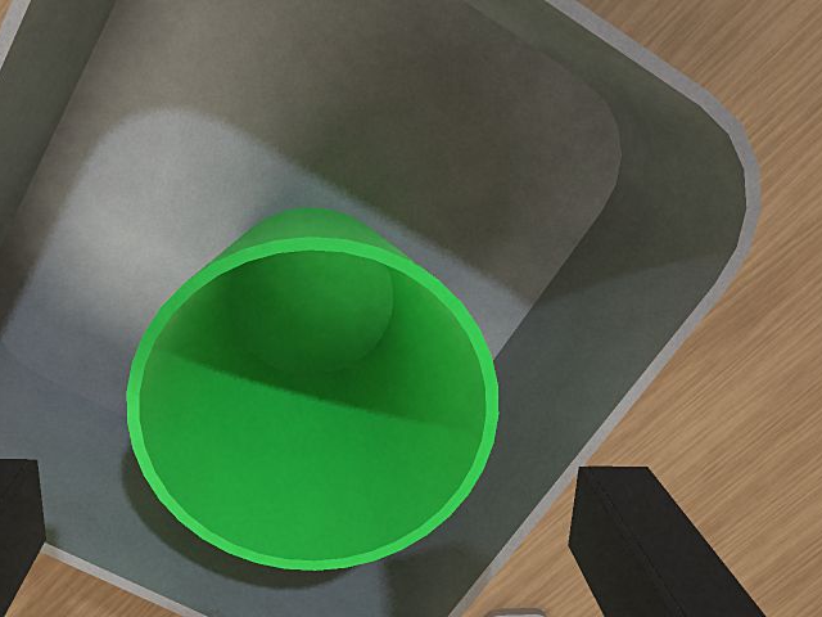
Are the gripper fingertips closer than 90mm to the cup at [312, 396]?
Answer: no
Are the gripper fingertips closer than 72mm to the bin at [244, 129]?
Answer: no
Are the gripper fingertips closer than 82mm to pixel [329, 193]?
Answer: no
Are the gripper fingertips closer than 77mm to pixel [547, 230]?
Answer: no
